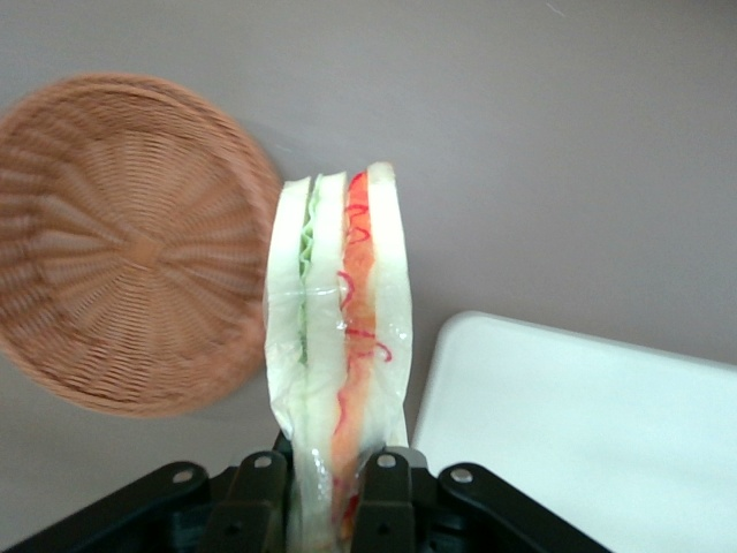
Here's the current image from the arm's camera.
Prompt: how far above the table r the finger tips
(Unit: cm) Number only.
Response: 27.3

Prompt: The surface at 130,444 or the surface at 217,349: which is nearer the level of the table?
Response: surface at 130,444

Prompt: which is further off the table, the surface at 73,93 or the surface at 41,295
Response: surface at 73,93

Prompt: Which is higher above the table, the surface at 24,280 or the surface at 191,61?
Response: surface at 24,280

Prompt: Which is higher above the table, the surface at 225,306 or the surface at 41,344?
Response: surface at 41,344

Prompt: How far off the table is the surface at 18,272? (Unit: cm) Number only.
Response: 2.3

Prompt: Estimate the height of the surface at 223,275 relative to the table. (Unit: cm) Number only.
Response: 1.5

